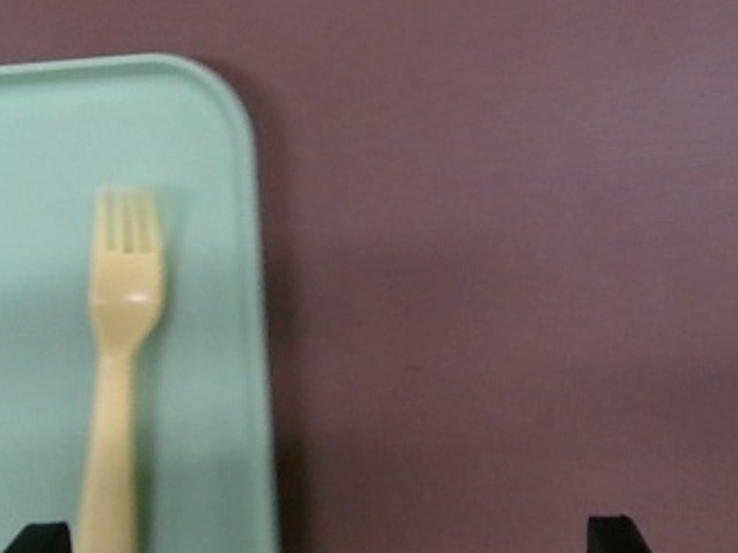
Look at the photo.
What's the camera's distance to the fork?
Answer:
Approx. 30.3 cm
